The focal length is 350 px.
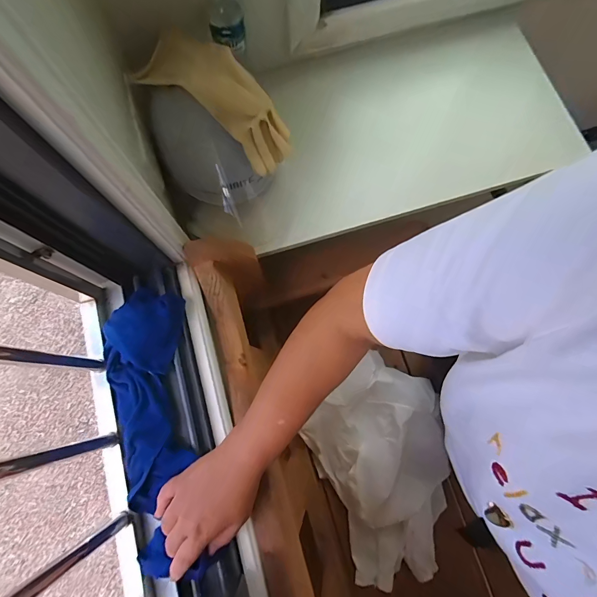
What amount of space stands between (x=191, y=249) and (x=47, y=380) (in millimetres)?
1403

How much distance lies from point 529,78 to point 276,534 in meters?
0.96

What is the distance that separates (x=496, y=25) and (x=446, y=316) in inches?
32.65

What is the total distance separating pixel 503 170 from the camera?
86.6cm

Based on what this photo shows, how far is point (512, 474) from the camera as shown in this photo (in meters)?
0.24

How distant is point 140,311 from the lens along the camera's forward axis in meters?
0.49

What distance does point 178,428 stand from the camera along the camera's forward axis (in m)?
0.48

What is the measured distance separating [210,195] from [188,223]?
0.07 metres

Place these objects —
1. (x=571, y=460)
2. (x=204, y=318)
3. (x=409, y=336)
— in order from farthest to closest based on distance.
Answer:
(x=204, y=318), (x=409, y=336), (x=571, y=460)

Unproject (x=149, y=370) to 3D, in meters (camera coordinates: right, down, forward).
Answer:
(-0.206, 0.100, 0.487)

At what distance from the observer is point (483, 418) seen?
0.879ft

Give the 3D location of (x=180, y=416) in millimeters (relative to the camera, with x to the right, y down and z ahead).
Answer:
(-163, 163, 485)

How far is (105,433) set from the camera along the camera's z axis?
0.49 meters

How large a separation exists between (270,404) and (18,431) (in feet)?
5.24

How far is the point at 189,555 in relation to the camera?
39.0 cm

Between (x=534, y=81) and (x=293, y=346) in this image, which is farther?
(x=534, y=81)

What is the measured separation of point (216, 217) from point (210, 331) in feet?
0.80

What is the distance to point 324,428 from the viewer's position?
80.6cm

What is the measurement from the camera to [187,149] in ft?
1.89

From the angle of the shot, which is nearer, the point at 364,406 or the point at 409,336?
the point at 409,336

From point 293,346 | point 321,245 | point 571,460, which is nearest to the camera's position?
point 571,460

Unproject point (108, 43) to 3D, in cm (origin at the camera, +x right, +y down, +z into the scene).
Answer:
(-32.2, -43.2, 59.6)

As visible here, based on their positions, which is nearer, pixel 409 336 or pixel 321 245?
pixel 409 336
